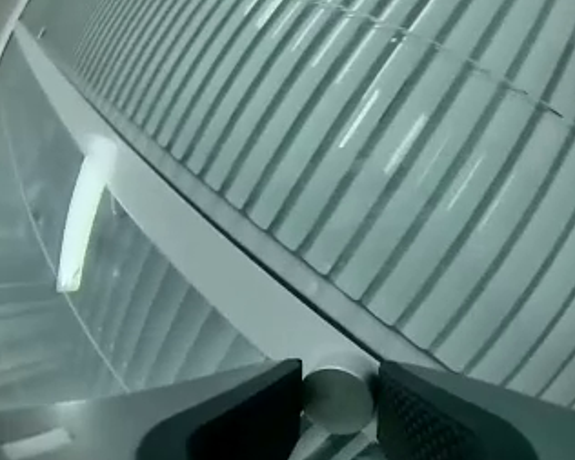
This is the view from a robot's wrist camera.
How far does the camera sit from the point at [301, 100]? 6.0 inches
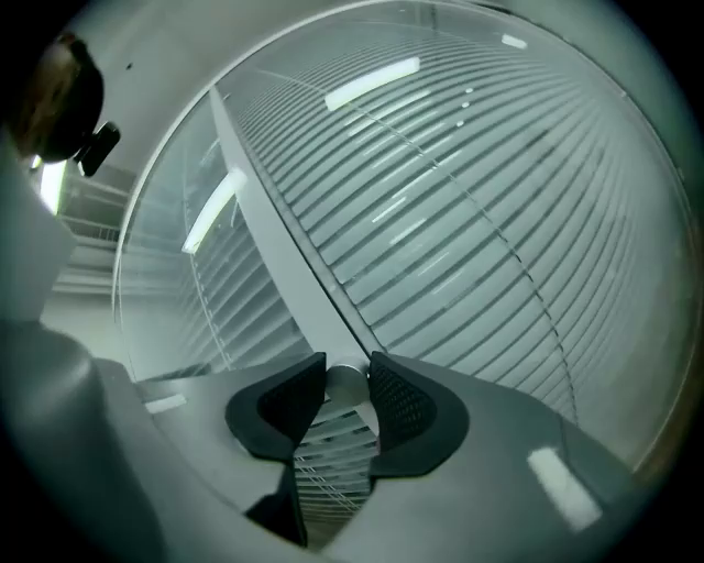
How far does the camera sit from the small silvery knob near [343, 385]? 4.3 inches
